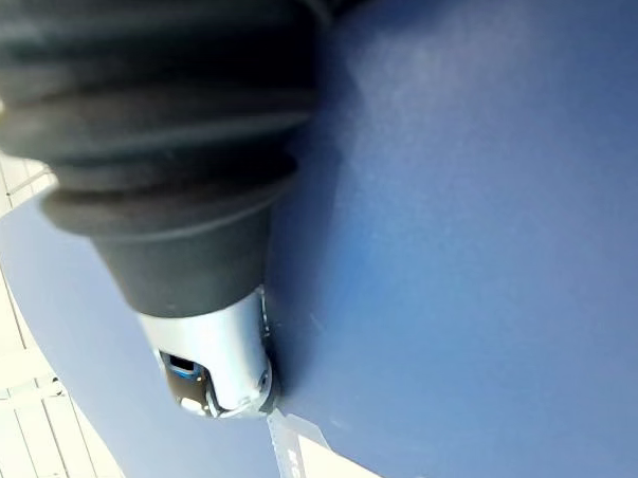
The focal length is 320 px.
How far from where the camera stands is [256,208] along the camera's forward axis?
66mm

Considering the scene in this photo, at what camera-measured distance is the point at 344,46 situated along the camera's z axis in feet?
0.176

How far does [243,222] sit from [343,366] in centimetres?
6.0

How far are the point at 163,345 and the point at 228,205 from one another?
0.058 meters

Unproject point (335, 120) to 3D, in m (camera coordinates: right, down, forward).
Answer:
(0.003, -0.023, 0.061)

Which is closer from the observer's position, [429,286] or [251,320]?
[429,286]

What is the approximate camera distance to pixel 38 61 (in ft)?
0.147

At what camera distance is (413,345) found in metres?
0.082

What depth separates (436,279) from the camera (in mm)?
65

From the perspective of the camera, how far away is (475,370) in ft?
0.238

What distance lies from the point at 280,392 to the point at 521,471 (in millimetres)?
74

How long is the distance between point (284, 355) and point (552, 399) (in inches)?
2.86

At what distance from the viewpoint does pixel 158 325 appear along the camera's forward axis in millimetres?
90

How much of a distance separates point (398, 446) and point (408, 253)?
0.081 metres

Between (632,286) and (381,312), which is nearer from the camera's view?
(632,286)

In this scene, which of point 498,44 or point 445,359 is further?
point 445,359

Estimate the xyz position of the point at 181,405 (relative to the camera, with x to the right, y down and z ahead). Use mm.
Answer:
(-47, 57, 106)

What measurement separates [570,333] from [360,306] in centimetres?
4.5

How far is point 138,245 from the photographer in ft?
0.225

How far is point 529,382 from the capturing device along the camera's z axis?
0.226 ft

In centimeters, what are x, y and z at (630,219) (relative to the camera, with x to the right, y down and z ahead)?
(4.8, -0.3, 4.9)
